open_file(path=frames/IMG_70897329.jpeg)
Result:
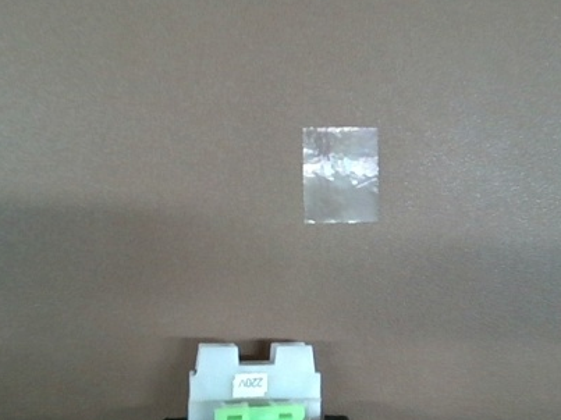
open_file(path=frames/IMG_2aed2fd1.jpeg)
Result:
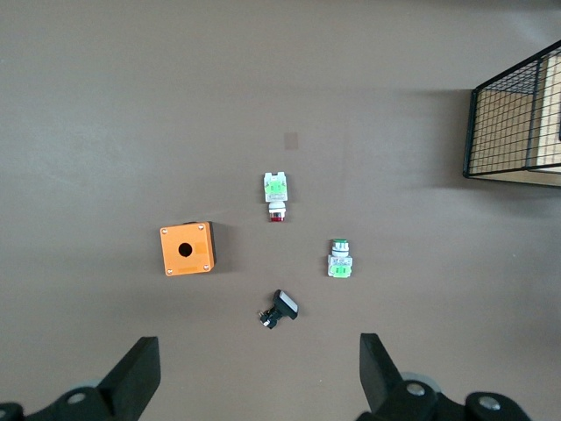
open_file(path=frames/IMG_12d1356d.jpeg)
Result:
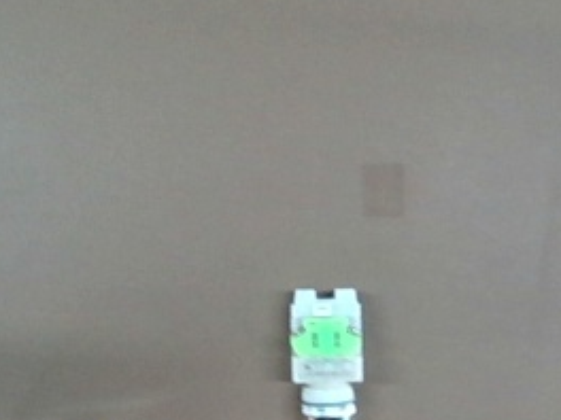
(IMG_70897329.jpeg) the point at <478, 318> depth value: 17 cm.
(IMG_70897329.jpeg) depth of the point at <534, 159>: 17 cm.
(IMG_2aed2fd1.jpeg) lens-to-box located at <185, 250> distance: 54 cm.
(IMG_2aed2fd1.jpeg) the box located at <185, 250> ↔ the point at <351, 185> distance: 30 cm.
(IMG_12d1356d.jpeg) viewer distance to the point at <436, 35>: 46 cm.
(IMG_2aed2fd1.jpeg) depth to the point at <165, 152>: 58 cm.
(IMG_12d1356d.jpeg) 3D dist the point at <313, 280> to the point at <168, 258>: 8 cm.
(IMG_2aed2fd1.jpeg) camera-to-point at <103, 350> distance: 60 cm.
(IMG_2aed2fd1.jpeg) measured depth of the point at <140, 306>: 59 cm.
